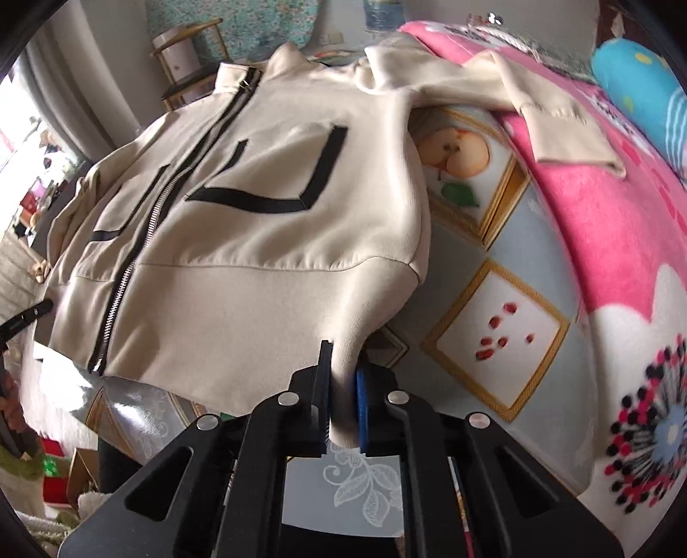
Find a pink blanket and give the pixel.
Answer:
(601, 206)

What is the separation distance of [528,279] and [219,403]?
191 millimetres

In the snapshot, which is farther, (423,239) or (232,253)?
(232,253)

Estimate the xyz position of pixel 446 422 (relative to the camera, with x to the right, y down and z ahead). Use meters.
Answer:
(0.034, 0.044, 0.071)

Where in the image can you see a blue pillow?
(644, 90)

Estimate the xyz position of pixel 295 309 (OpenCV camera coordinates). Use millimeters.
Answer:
(-25, 14, 143)

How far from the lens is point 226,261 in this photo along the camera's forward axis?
0.162 m

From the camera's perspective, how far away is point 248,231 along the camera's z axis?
0.173 metres

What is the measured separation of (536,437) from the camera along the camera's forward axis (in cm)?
9.0

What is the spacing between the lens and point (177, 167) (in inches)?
9.88

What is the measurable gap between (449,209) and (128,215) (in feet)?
1.084

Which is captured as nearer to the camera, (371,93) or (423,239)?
(423,239)

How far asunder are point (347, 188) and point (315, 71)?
0.327 metres

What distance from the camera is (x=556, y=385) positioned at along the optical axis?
9.8 centimetres

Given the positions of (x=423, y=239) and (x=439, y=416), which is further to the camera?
(x=423, y=239)

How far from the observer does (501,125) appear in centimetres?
22.1

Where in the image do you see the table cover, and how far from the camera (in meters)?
(494, 326), 0.123 meters

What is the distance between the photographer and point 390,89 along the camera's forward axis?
228 mm

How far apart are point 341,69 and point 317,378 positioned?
43.9 cm

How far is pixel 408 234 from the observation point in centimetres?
12.5
